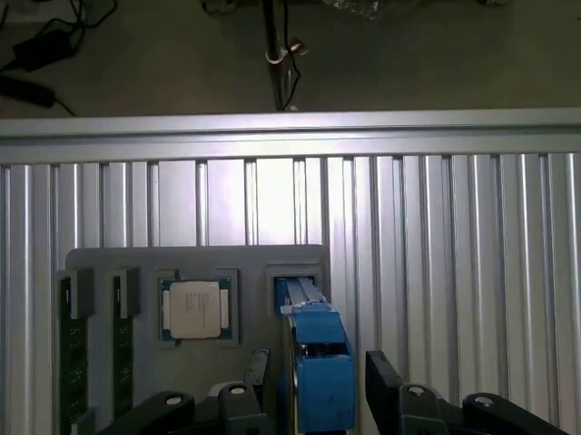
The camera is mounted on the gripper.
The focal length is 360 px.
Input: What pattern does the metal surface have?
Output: Parallel ridges and grooves
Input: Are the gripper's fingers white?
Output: No, they're black
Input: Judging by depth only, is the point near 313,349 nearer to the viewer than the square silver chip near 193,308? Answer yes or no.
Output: yes
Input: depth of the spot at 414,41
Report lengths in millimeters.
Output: 1122 mm
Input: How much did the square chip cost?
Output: Can't tell from the photo
